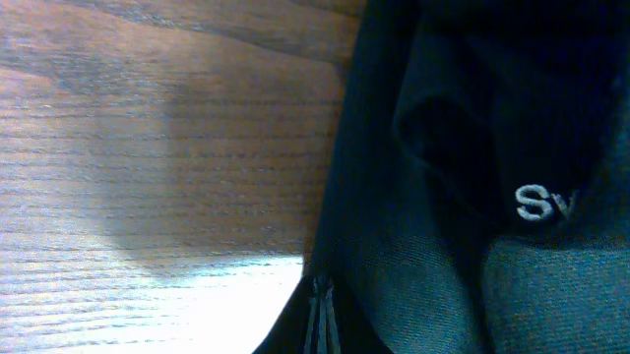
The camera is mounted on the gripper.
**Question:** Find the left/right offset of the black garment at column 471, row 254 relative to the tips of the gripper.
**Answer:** 5.8 centimeters to the right

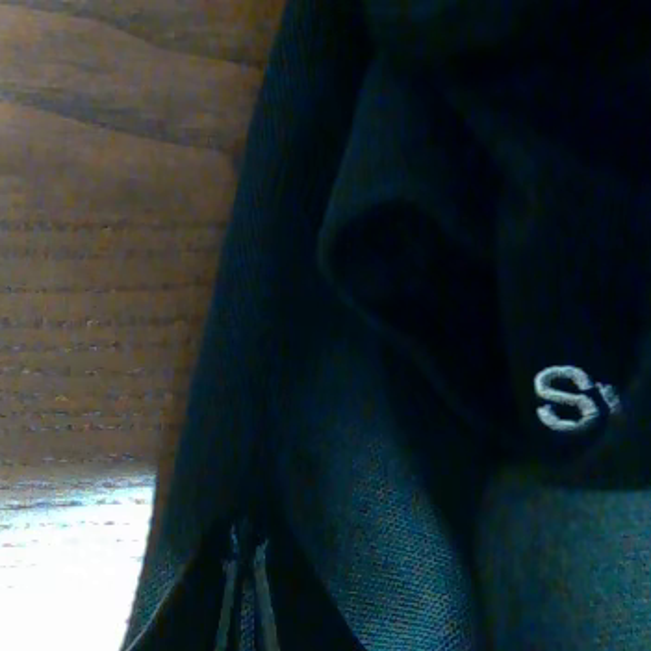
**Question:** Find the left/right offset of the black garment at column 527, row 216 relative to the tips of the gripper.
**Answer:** 5.3 centimeters to the right

